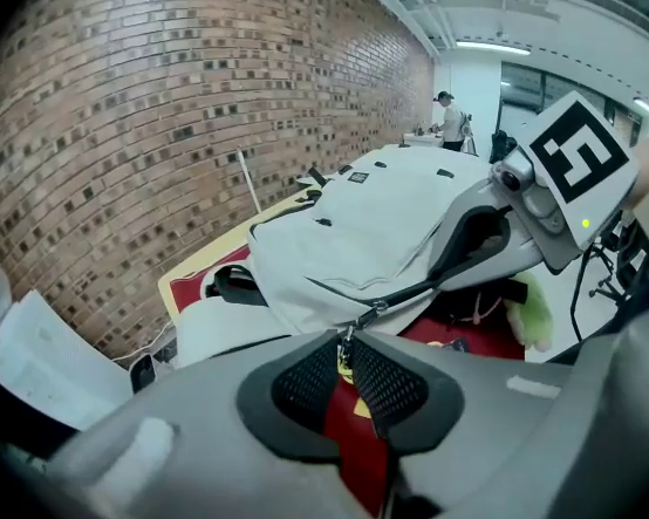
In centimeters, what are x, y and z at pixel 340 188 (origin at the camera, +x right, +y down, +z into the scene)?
(3.2, -14.9, 35.1)

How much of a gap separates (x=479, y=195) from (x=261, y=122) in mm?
1086

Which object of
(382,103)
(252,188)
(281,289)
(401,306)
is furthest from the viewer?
(382,103)

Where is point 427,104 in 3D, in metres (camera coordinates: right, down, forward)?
(1.813, -2.801, 2.216)

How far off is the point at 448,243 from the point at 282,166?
111.7 cm

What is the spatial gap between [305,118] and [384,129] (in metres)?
1.192

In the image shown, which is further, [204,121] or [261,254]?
[204,121]

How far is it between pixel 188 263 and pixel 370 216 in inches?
15.43

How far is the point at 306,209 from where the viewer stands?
38.0 cm

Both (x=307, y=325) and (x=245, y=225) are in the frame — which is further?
(x=245, y=225)

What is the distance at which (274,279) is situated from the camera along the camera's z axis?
0.621 feet

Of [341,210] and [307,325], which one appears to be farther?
[341,210]

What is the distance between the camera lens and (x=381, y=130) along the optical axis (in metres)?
1.601

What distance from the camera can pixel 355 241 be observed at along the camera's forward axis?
0.813ft

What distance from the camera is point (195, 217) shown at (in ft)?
2.577

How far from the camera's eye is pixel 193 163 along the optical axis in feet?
2.198

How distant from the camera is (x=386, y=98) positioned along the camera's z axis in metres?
1.420

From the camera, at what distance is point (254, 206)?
3.319 ft

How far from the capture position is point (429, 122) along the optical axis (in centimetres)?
257.8

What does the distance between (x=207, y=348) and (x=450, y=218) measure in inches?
10.32

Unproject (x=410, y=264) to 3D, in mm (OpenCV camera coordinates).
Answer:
(104, 7, 201)

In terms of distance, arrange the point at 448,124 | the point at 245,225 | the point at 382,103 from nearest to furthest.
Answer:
1. the point at 245,225
2. the point at 382,103
3. the point at 448,124

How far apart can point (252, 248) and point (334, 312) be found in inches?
6.12
